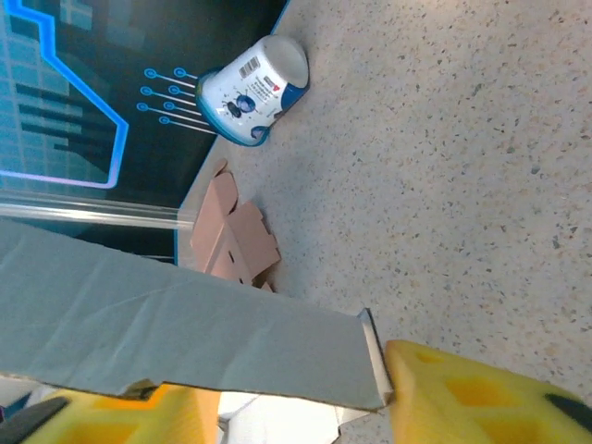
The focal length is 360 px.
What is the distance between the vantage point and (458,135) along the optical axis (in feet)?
0.701

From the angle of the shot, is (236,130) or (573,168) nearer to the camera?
(573,168)

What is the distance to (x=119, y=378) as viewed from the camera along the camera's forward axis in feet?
0.228

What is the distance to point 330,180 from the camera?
32.4 centimetres

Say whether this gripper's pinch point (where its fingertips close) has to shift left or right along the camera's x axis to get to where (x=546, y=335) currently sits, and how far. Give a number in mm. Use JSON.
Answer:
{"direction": "right", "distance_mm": 112}

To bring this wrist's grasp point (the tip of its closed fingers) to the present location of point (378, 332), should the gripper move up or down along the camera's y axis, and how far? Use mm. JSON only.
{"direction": "down", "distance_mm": 41}

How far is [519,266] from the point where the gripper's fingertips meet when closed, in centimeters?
13.7

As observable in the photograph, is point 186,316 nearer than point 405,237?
Yes

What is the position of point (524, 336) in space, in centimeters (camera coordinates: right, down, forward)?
(10.9, 5.3, 17.1)

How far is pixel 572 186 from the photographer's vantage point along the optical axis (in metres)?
0.160

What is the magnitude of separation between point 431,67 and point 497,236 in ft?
0.397

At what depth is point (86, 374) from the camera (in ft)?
0.216

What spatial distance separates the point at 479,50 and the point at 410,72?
0.053 metres

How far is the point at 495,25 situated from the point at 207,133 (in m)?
0.549

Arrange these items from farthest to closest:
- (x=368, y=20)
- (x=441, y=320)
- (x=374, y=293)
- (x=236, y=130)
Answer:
(x=236, y=130)
(x=368, y=20)
(x=374, y=293)
(x=441, y=320)

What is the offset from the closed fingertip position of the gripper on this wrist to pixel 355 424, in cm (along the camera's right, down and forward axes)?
(4.2, 11.2, 17.4)

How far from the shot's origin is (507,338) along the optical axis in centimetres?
17.8

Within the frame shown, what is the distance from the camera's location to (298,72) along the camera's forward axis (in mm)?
359

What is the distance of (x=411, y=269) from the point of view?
0.235 metres

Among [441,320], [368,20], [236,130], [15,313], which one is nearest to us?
[15,313]

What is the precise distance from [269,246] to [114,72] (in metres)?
0.367

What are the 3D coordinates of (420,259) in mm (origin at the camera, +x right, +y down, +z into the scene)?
(78, 21, 230)

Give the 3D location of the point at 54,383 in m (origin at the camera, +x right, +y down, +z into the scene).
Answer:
(-0.043, 0.028, 0.064)

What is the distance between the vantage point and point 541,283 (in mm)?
167

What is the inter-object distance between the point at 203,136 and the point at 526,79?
0.582 metres

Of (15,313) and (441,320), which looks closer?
(15,313)

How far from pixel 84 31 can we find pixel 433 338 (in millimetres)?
544
